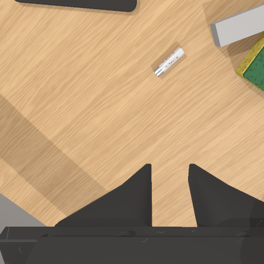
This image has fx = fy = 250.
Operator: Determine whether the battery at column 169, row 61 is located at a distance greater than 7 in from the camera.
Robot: yes
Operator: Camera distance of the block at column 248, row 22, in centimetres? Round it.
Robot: roughly 28 cm
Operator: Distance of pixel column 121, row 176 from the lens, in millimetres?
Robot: roughly 394 mm
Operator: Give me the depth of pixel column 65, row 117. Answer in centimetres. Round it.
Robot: roughly 36 cm
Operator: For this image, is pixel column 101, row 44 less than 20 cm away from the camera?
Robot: no
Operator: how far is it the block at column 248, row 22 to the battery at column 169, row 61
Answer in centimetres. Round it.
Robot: roughly 10 cm
